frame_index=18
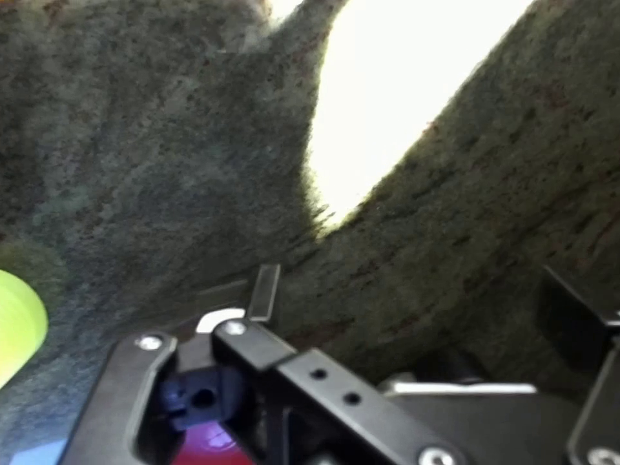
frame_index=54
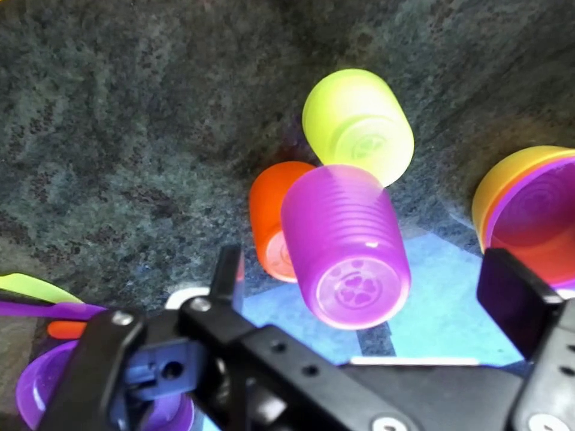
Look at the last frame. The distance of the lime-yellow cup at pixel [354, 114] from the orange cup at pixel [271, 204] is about 9 centimetres.
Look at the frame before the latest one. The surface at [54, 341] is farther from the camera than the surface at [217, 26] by 4 centimetres.
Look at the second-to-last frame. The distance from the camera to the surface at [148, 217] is 31 centimetres.
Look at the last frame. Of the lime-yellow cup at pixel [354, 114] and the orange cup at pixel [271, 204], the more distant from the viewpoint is the orange cup.
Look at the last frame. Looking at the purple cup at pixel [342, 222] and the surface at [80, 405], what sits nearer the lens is the surface at [80, 405].
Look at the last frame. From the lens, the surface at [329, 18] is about 32 centimetres away.
